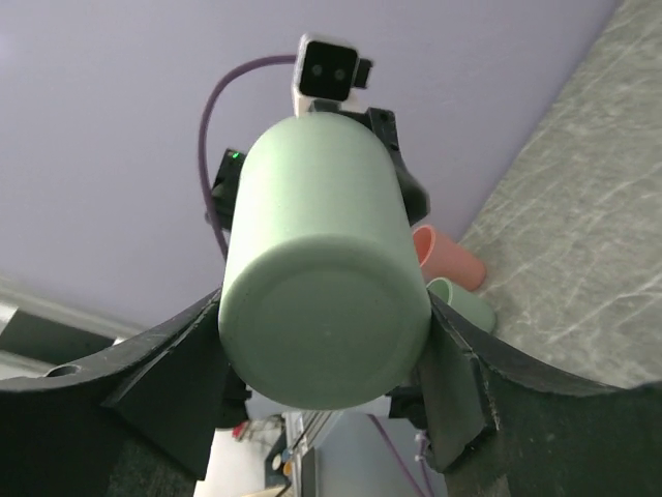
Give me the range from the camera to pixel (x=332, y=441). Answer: 935mm
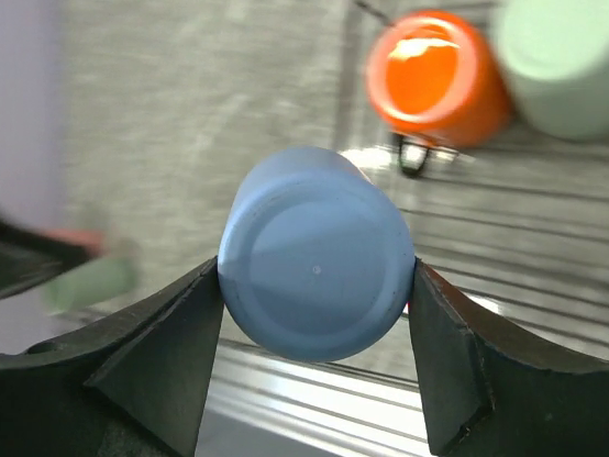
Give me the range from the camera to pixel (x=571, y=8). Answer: 192mm
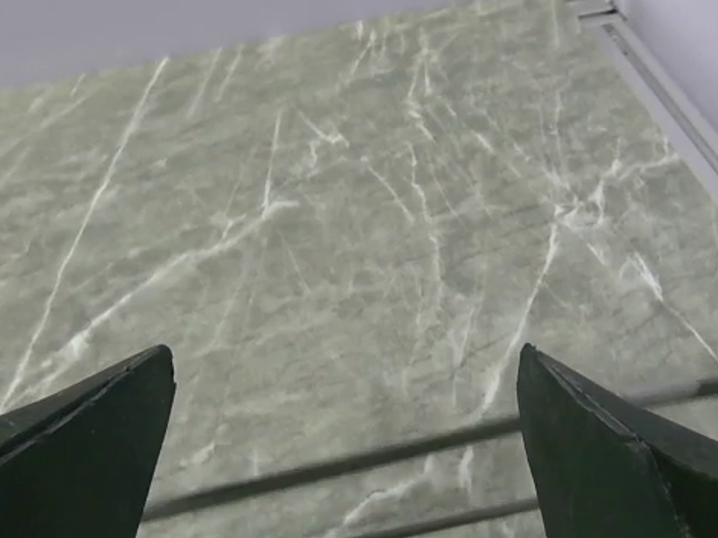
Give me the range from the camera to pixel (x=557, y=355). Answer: 291mm
